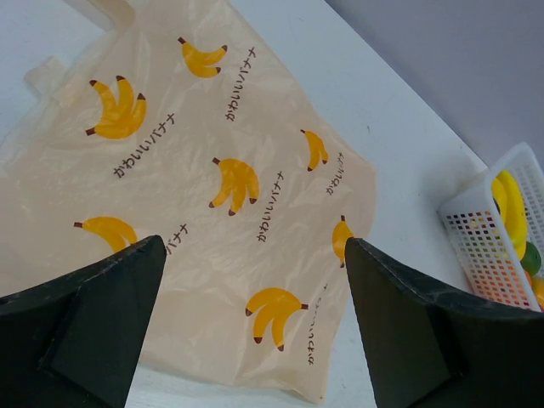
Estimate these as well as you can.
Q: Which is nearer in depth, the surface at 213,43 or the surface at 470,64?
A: The nearer one is the surface at 213,43.
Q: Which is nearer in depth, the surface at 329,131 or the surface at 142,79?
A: The nearer one is the surface at 142,79.
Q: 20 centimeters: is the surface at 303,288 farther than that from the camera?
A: yes
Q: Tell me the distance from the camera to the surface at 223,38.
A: Approximately 33.7 centimeters.
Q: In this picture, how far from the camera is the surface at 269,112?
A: About 37.9 centimeters from the camera.
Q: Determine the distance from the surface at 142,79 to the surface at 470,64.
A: roughly 56.1 centimeters
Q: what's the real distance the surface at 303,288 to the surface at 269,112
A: Straight line: 19.8 centimeters.
